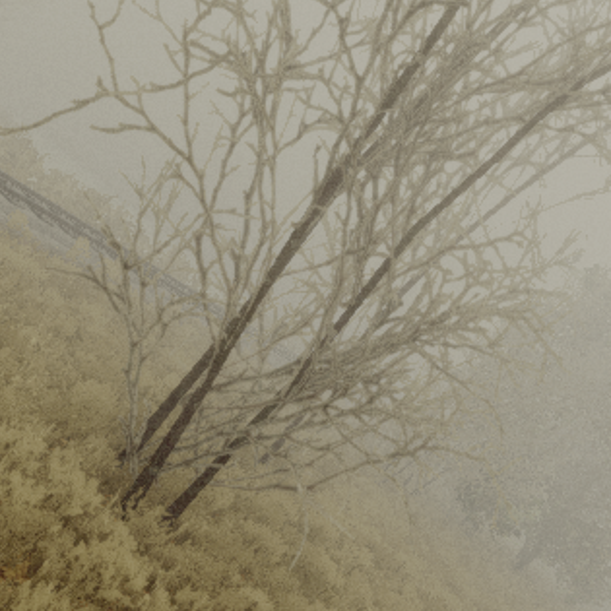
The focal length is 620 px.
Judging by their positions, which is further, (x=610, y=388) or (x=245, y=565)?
(x=610, y=388)

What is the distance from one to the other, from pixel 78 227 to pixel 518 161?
12343 millimetres

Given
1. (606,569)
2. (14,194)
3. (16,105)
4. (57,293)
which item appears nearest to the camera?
(57,293)

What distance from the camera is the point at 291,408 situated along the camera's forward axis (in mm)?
19468

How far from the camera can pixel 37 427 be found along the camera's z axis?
23.2 feet

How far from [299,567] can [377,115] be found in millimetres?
6533

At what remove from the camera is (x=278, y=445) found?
12137mm

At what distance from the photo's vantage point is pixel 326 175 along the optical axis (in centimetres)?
624

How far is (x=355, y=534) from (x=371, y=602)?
2.47 metres

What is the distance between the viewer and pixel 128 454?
7.46 m

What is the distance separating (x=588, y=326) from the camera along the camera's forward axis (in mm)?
23691

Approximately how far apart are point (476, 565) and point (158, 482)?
1622cm

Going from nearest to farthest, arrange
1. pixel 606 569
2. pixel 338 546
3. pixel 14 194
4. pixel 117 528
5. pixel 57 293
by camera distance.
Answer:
1. pixel 117 528
2. pixel 338 546
3. pixel 57 293
4. pixel 14 194
5. pixel 606 569

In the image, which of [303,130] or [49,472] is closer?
[49,472]

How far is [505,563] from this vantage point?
23285 mm

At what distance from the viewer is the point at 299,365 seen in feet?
25.5

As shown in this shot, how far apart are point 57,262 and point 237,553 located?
29.7 ft

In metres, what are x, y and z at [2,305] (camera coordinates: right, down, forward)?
(-4.57, 0.09, 10.41)

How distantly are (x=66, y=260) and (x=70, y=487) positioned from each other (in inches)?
421

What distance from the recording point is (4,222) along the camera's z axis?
14625 millimetres

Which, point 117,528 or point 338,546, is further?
point 338,546

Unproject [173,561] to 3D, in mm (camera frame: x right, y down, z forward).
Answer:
(-1399, 2811, 6721)
